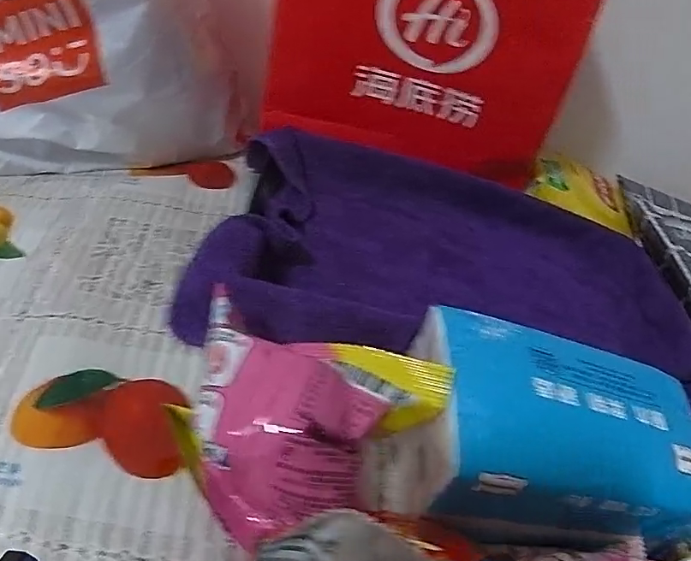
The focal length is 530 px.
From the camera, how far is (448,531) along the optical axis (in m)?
0.179

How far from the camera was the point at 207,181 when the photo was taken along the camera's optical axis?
1.263 feet

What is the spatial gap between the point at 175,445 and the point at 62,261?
0.147 m

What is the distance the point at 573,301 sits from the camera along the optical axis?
0.377 metres

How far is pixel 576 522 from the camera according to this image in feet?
0.610

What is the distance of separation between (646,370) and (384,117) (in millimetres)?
264

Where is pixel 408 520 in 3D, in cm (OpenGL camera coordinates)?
(2.6, -8.8, -18.3)

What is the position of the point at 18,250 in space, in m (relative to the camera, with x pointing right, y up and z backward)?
(-0.195, 0.028, -0.278)

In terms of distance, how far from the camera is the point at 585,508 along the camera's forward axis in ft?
0.587

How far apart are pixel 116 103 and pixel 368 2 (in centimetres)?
19.0

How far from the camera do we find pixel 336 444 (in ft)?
0.541

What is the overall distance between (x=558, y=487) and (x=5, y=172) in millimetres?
415

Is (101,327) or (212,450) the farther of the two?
(101,327)

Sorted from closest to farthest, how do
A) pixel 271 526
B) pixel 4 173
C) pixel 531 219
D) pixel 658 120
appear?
pixel 271 526 → pixel 4 173 → pixel 531 219 → pixel 658 120

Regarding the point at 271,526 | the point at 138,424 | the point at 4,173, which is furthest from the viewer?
the point at 4,173

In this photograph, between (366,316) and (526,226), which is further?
(526,226)

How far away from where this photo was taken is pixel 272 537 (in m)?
0.131

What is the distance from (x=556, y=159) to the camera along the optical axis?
0.492 metres

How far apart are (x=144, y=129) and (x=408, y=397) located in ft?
0.942

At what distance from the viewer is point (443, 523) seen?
0.184m

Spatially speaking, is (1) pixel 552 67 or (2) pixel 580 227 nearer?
(1) pixel 552 67

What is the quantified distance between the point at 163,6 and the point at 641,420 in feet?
1.180

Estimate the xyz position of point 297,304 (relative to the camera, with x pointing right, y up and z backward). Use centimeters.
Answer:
(-2.2, -1.1, -24.0)
